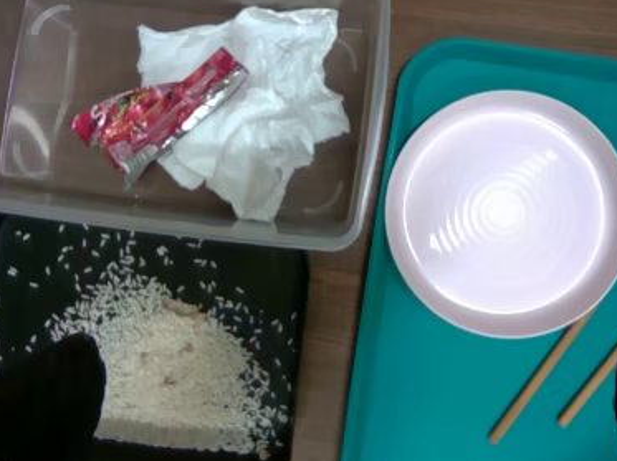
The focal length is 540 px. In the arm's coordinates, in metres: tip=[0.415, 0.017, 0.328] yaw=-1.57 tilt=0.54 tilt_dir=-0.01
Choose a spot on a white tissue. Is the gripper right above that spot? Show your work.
White tissue: pixel (248, 146)
Spot straight below the gripper: (359, 252)
Gap right in the picture ≈ -0.086 m
Gap up in the picture ≈ 0.081 m
Picture right, in the arm's axes = (cos(yaw), sin(yaw)) = (cos(-1.57), sin(-1.57)) = (0.001, -1.000)
Picture up, in the arm's axes = (-sin(yaw), cos(yaw)) = (1.000, 0.001)
Move = gap right × picture right + gap up × picture up = -0.086 × (0.001, -1.000) + 0.081 × (1.000, 0.001) = (0.081, 0.086) m
Goal = tip + move = (0.415, 0.017) + (0.081, 0.086) = (0.496, 0.103) m
Length of the move = √(0.081² + 0.086²) = 0.118 m
Lined up (within 0.02 m)? 0.118 ≥ 0.02, so no
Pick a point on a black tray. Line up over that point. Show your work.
Black tray: pixel (267, 271)
Spot straight below the gripper: (359, 252)
Gap right in the picture ≈ -0.073 m
Gap up in the picture ≈ -0.016 m
Picture right, in the arm's axes = (cos(yaw), sin(yaw)) = (cos(-1.57), sin(-1.57)) = (0.001, -1.000)
Picture up, in the arm's axes = (-sin(yaw), cos(yaw)) = (1.000, 0.001)
Move = gap right × picture right + gap up × picture up = -0.073 × (0.001, -1.000) + (-0.016) × (1.000, 0.001) = (-0.016, 0.073) m
Goal = tip + move = (0.415, 0.017) + (-0.016, 0.073) = (0.399, 0.090) m
Length of the move = √((-0.016)² + 0.073²) = 0.075 m
Lined up before the move (within 0.02 m)? 0.075 ≥ 0.02, so no
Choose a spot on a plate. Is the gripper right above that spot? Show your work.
Plate: pixel (510, 195)
Spot straight below the gripper: (359, 252)
Gap right in the picture ≈ 0.118 m
Gap up in the picture ≈ 0.045 m
Picture right, in the arm's axes = (cos(yaw), sin(yaw)) = (cos(-1.57), sin(-1.57)) = (0.001, -1.000)
Picture up, in the arm's axes = (-sin(yaw), cos(yaw)) = (1.000, 0.001)
Move = gap right × picture right + gap up × picture up = 0.118 × (0.001, -1.000) + 0.045 × (1.000, 0.001) = (0.045, -0.118) m
Goal = tip + move = (0.415, 0.017) + (0.045, -0.118) = (0.460, -0.101) m
Length of the move = √(0.045² + (-0.118)²) = 0.126 m
Lined up (within 0.02 m)? 0.126 ≥ 0.02, so no
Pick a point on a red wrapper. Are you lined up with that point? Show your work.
Red wrapper: pixel (134, 124)
Spot straight below the gripper: (359, 252)
Gap right in the picture ≈ -0.171 m
Gap up in the picture ≈ 0.095 m
Picture right, in the arm's axes = (cos(yaw), sin(yaw)) = (cos(-1.57), sin(-1.57)) = (0.001, -1.000)
Picture up, in the arm's axes = (-sin(yaw), cos(yaw)) = (1.000, 0.001)
Move = gap right × picture right + gap up × picture up = -0.171 × (0.001, -1.000) + 0.095 × (1.000, 0.001) = (0.095, 0.171) m
Goal = tip + move = (0.415, 0.017) + (0.095, 0.171) = (0.510, 0.188) m
Length of the move = √(0.095² + 0.171²) = 0.196 m
Lined up (within 0.02 m)? 0.196 ≥ 0.02, so no
